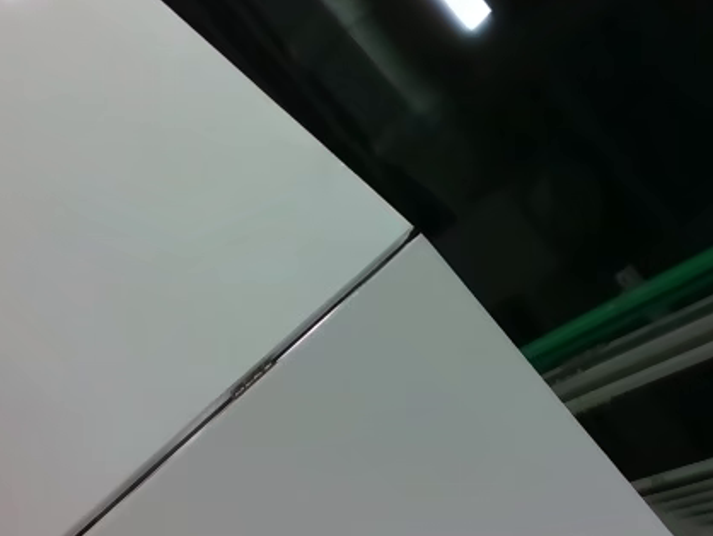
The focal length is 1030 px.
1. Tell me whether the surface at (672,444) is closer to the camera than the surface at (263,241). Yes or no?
no
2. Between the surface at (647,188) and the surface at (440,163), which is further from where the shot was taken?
the surface at (440,163)
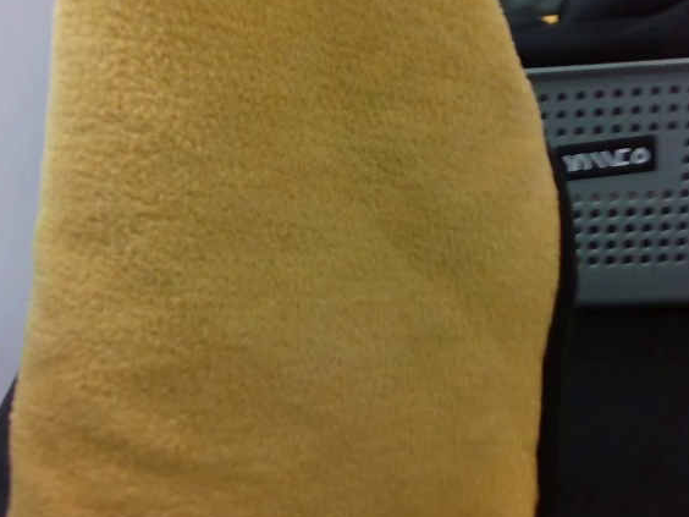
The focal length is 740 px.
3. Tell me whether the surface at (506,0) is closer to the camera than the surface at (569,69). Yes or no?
no
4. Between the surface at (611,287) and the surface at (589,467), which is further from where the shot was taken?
the surface at (611,287)
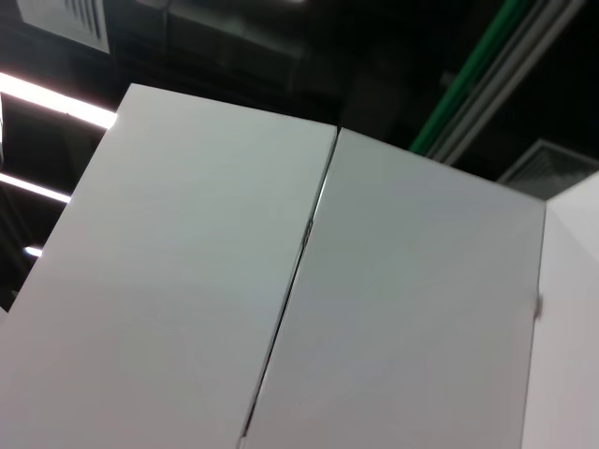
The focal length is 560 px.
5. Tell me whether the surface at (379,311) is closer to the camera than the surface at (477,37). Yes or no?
yes
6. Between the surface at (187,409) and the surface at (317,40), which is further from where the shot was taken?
the surface at (317,40)
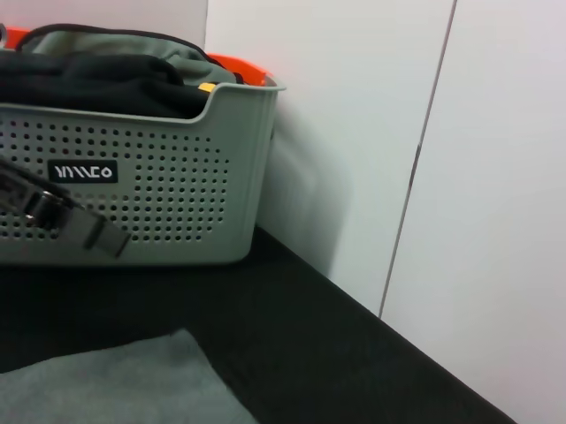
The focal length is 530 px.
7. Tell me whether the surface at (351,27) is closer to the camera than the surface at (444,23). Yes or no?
no
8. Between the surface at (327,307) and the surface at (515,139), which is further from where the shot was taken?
the surface at (327,307)
